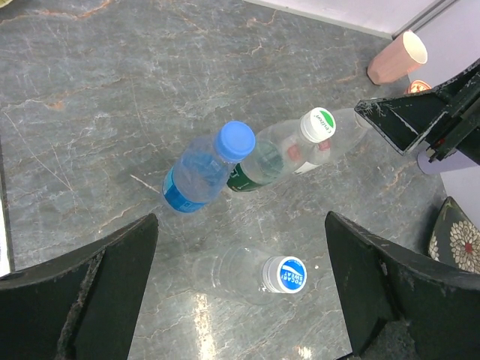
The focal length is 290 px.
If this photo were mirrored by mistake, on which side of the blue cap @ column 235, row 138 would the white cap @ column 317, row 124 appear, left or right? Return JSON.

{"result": "left"}

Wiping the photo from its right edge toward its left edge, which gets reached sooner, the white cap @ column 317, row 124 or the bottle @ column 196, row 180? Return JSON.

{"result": "the white cap"}

